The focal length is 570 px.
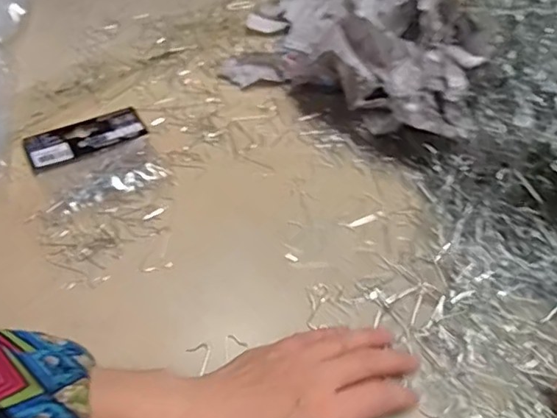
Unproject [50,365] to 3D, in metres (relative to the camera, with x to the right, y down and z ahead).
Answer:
(-0.115, 0.079, 0.272)

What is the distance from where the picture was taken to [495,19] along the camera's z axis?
455 millimetres

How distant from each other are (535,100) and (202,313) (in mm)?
266

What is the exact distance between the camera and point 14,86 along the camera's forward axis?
0.49 m

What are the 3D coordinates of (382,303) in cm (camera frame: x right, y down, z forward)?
(7.0, 6.7, 41.2)

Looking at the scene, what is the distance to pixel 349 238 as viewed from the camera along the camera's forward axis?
0.45m

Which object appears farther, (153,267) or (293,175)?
(293,175)

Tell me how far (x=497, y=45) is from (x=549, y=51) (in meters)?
0.04

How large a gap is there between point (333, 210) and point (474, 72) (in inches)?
5.55

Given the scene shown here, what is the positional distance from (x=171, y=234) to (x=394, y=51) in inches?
8.56

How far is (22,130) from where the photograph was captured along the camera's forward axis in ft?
1.53

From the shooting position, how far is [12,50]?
1.660 feet

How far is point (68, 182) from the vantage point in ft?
1.43

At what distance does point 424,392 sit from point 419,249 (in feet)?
0.36

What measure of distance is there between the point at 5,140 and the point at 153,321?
207 millimetres

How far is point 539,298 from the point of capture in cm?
42.1

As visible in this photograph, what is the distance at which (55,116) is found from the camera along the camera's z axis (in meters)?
0.48

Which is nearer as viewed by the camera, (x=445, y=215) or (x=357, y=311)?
(x=357, y=311)

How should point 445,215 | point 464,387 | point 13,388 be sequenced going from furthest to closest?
point 445,215 → point 464,387 → point 13,388

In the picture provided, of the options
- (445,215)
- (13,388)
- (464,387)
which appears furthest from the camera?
(445,215)

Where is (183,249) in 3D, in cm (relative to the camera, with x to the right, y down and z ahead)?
(-7.2, 3.0, 42.0)

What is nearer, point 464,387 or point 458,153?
point 464,387

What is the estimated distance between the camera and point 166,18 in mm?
580
